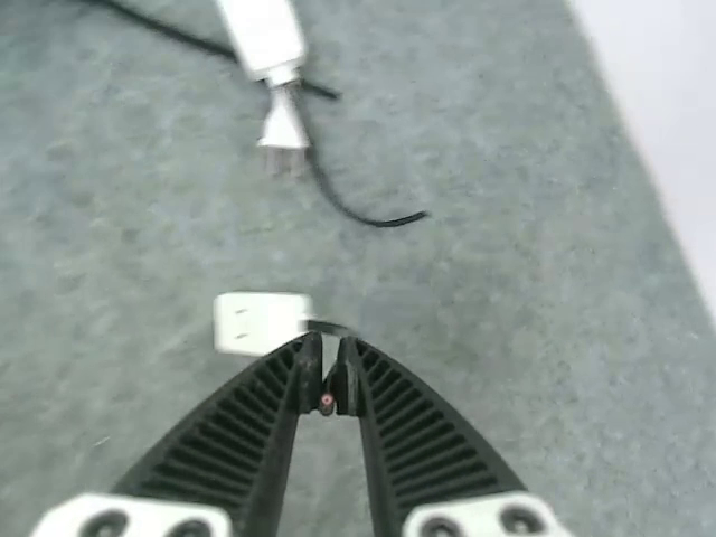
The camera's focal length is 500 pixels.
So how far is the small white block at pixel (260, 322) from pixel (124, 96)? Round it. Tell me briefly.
Just about 5 in.
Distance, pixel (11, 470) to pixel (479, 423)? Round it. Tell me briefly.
My estimate is 10 in.
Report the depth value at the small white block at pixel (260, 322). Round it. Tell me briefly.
Close to 11 in.
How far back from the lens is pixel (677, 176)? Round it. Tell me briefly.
I'd say 15 in.
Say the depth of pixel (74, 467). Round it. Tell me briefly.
10 in from the camera.
